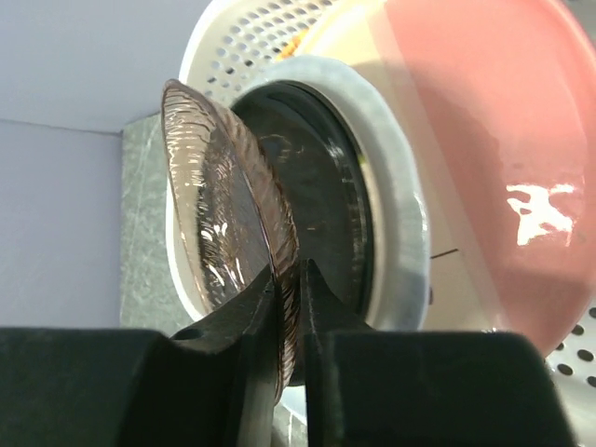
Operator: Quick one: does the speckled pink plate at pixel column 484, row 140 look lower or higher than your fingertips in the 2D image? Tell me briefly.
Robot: The speckled pink plate at pixel column 484, row 140 is higher in the 2D image.
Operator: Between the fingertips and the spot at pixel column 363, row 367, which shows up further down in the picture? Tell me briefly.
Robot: In the picture, the spot at pixel column 363, row 367 appears further down.
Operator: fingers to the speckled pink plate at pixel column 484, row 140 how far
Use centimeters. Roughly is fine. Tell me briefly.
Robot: 9 cm.
